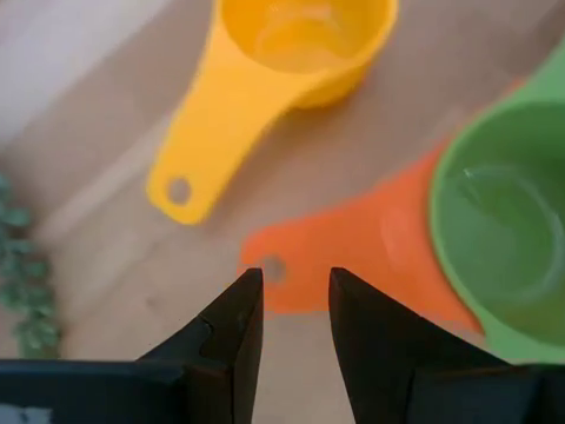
Tell me how far into the scene the point at (401, 159) sits, measured from the camera. Measure in inches.
Answer: 7.1
Judging by depth only, is the point at (125, 279) nearer to the viewer than the point at (376, 318)? Write 1 for yes and 0 for no.
Answer: 0
How long would a straight line from the point at (125, 279) to the point at (104, 232) be? Measure in inches.
Answer: 1.0
depth of the point at (47, 108)
Measure in inches.
Answer: 7.3
Is distance camera to the point at (167, 223) smaller than 3 inches? Write 1 for yes and 0 for no.
Answer: 0
The point at (104, 232) closer than the point at (191, 100)? Write 1 for yes and 0 for no.
Answer: 0
